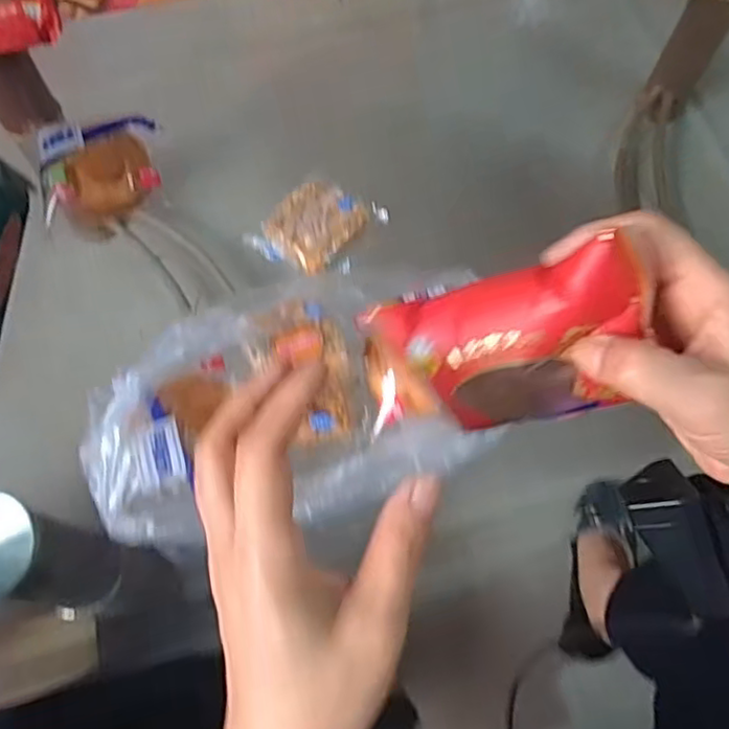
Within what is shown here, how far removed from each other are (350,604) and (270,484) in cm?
5.0

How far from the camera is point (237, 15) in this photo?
1.33 meters

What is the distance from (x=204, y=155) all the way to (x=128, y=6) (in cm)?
31.4

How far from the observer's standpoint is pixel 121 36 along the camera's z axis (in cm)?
131.3

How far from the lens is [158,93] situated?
54.56 inches

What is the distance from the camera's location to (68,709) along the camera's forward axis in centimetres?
50.3

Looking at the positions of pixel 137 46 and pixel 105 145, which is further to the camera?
pixel 137 46

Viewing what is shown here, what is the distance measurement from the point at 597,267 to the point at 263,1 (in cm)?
129.1

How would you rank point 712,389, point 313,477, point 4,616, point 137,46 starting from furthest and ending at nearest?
point 137,46 → point 4,616 → point 313,477 → point 712,389

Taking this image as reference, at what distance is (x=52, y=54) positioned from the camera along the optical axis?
4.237ft

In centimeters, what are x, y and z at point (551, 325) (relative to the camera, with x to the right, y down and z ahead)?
(7.6, -1.6, 27.3)

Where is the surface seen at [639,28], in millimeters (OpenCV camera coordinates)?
(536, -654, 1302)

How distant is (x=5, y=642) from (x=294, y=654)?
54.1 cm

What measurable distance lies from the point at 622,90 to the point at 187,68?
888 mm

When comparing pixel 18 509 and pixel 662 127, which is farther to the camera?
pixel 662 127

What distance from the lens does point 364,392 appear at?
1.662ft

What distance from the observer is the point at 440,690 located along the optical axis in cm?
84.8

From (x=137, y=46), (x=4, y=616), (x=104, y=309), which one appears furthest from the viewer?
(x=137, y=46)

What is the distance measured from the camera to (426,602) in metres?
0.89

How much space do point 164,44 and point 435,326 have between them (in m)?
1.29

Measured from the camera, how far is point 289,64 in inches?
55.62

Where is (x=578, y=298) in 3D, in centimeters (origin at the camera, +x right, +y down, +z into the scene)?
(8.4, -2.6, 26.6)
